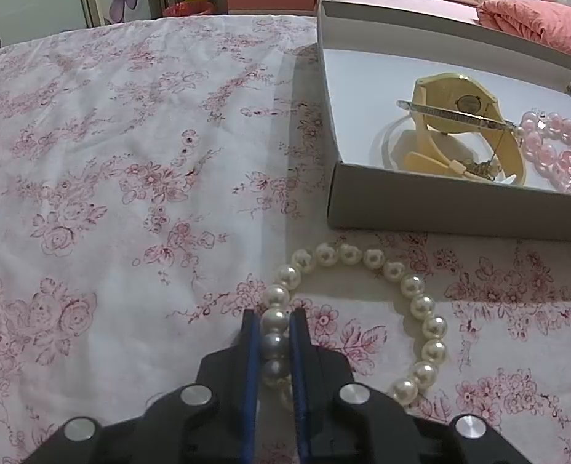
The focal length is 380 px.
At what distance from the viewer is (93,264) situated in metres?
0.143

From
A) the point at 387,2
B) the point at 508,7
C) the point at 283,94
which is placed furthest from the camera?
the point at 387,2

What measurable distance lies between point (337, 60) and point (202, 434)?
0.260 m

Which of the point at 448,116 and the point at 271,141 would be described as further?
the point at 271,141

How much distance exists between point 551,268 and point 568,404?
0.222 ft

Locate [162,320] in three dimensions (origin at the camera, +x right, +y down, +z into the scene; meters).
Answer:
(-0.045, 0.032, 0.130)

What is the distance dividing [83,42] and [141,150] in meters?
0.222

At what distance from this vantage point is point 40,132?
204mm

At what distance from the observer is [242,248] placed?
152mm

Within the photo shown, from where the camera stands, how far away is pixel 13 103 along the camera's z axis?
0.763ft

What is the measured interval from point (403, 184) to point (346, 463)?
0.331 feet

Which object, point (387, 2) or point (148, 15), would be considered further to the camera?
point (148, 15)

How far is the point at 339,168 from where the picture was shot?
13.4 centimetres

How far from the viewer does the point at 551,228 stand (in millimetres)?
149

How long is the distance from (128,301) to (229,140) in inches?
4.02

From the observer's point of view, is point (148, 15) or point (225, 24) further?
point (148, 15)

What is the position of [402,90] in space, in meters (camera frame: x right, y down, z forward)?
(0.080, -0.096, 0.236)

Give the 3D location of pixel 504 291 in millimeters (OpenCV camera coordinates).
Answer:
(94, 25, 141)

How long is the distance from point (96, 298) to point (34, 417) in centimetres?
5.4

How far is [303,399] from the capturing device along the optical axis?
78 millimetres

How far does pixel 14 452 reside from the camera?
9.1 cm

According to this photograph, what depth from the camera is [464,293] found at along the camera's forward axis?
5.56 inches

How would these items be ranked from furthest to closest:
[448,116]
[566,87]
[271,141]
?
[566,87]
[271,141]
[448,116]
